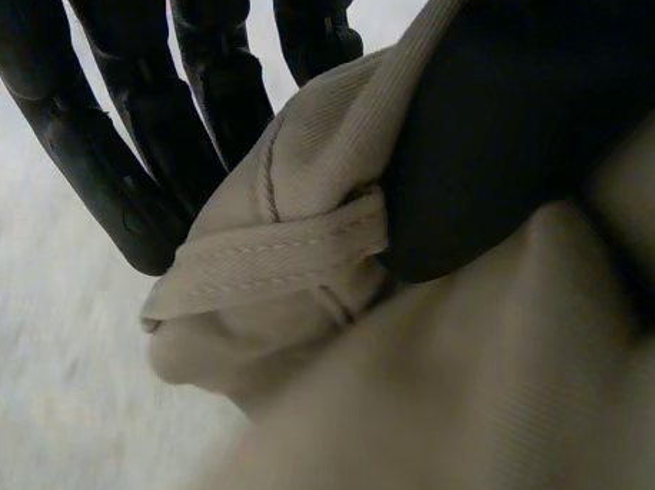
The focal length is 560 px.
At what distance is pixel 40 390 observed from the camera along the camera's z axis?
443 mm

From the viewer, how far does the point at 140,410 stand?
0.45 metres

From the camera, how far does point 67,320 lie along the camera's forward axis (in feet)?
1.51

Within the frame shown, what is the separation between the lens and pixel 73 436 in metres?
0.43

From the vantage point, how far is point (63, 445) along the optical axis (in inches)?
17.03

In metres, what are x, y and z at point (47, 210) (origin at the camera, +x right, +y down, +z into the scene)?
(-0.249, -0.031, 0.485)

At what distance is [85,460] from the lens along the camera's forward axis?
0.43 meters

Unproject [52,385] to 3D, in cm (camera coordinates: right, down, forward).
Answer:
(-22.8, 11.6, 44.4)

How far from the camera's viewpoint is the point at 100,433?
1.437 ft

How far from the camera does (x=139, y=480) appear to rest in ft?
1.42

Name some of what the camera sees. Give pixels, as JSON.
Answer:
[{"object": "beige garment", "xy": [292, 262]}]
